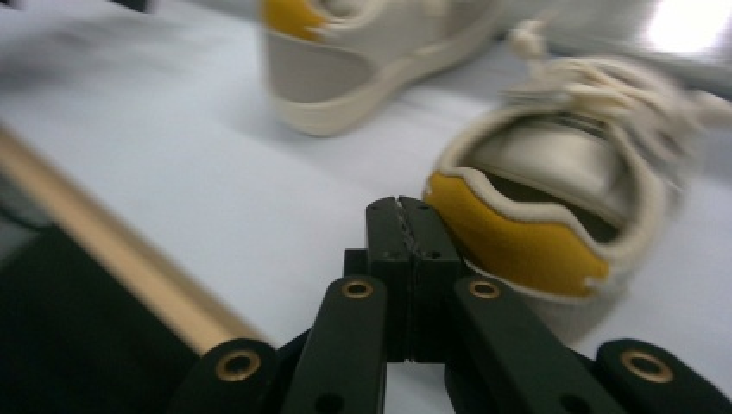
[request] Which one is closer to the lens, pixel <506, 294> or pixel <252, 87>, in this image?
[reply] pixel <506, 294>
[request] Distance of pixel <163, 309> from the lens? I need it in mm.
[reply] 152
[request] Please estimate how far pixel <163, 309> lies from pixel <252, 87>. I need it in mm.
[reply] 148
[request] Say which is nearer to the lens: pixel <361, 147> or pixel <95, 121>.
[reply] pixel <361, 147>
